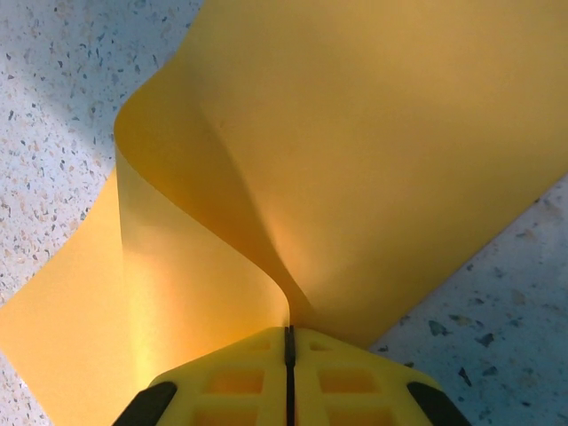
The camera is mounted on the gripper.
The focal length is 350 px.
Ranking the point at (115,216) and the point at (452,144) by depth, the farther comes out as the point at (115,216).
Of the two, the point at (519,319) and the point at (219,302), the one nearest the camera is the point at (519,319).
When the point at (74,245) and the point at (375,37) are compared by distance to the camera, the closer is the point at (375,37).
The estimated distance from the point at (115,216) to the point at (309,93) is 3 in.
